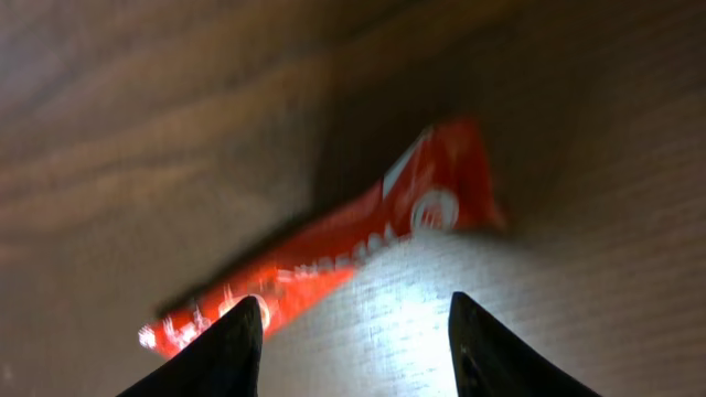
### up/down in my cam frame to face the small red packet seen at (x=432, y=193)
Up.

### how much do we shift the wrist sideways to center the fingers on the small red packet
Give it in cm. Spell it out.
Right two centimetres.

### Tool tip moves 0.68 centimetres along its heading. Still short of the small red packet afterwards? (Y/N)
Y.

